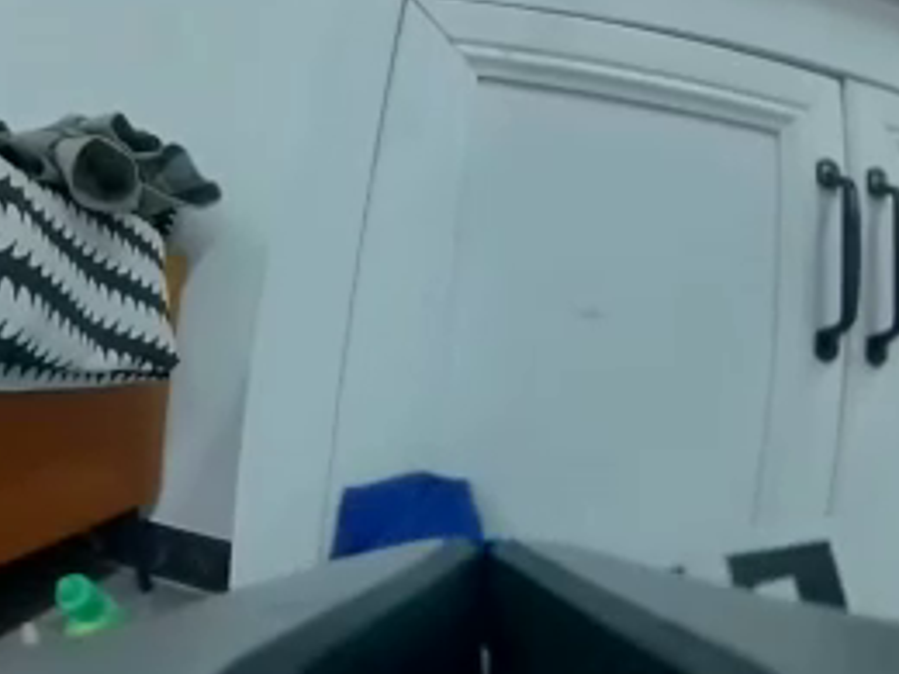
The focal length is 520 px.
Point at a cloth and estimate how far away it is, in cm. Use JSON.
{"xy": [406, 516], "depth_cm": 22.9}
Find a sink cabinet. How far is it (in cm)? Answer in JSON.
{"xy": [631, 302], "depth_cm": 27.4}
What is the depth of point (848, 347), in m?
0.268
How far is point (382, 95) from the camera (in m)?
0.282
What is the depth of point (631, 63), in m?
0.287
